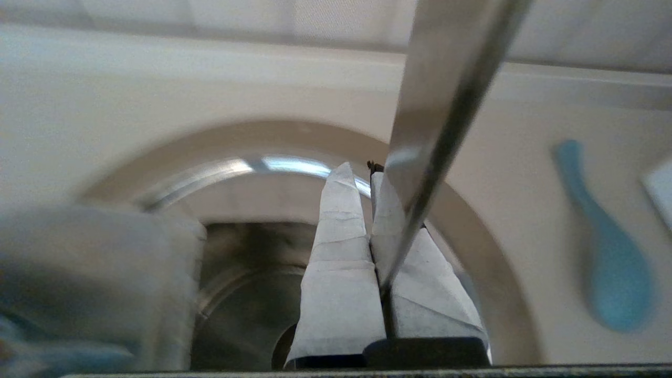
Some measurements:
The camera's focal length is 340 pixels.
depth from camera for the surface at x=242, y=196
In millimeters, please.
222 mm

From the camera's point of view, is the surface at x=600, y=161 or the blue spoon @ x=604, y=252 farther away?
the surface at x=600, y=161

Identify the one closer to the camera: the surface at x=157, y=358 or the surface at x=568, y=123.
the surface at x=157, y=358

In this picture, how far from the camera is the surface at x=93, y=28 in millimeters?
257 mm

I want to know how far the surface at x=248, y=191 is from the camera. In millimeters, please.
224 mm

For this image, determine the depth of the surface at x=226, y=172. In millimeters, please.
225 mm

